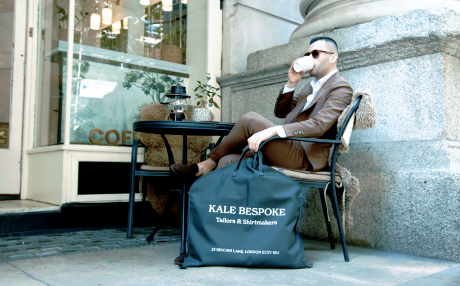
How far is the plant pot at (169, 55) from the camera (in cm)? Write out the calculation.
Endpoints: (160, 54), (182, 54)
True span ≈ 23.6 cm
Apparent span = 182 - 160 = 22 px
Focal length ≈ 390 px
Depth = focal length × true span / apparent span = 390 × 23.6 / 22 = 418.4 cm
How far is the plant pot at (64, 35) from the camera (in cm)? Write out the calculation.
Endpoints: (57, 33), (79, 37)
True span ≈ 21.3 cm
Apparent span = √((79 - 57)² + (37 - 33)²) = 22 px
Depth = focal length × true span / apparent span = 390 × 21.3 / 22 = 377.6 cm
